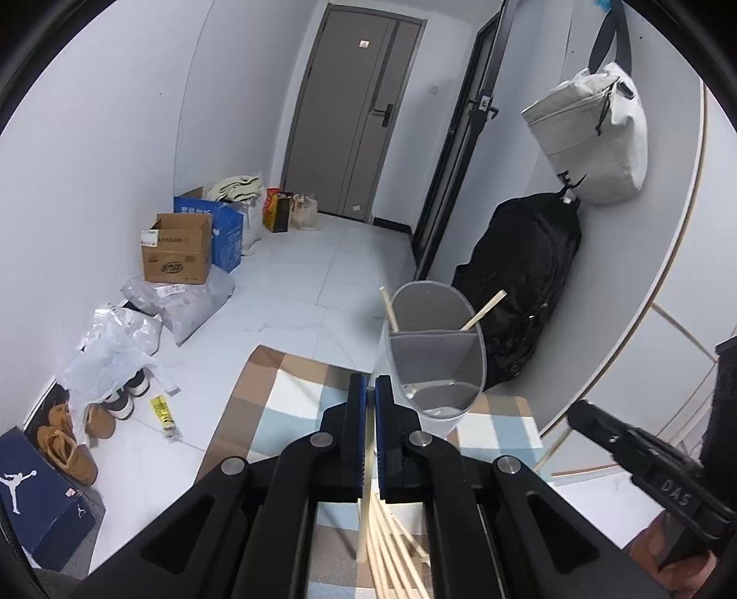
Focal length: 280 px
Now find how far the grey two-compartment utensil holder at (435, 364) is from the checked cloth at (295, 396). [m]

0.175 meters.

How far is the spot at pixel (546, 212) to the black backpack at (525, 286)? [m]

0.158 meters.

How far away does the grey two-compartment utensil holder at (435, 364) sit from the point where this was shot? [m]

0.289 meters.

Guess how far the black backpack at (525, 286) is from the lens. [m]

0.443 meters.

How far is the checked cloth at (295, 396) from me, looking through this camera? [m]

0.335 meters.

